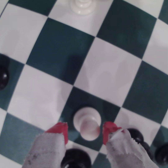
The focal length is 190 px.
distance between the pawn seen at 87,124 and pixel 57,58 (centimetres) = 5
pixel 160,75 depth (from camera) (centimetres) = 13
closer to viewer the pawn seen at 87,124 vs pixel 163,102 = pawn seen at 87,124
viewer distance to pixel 80,88 (centimetres) = 13
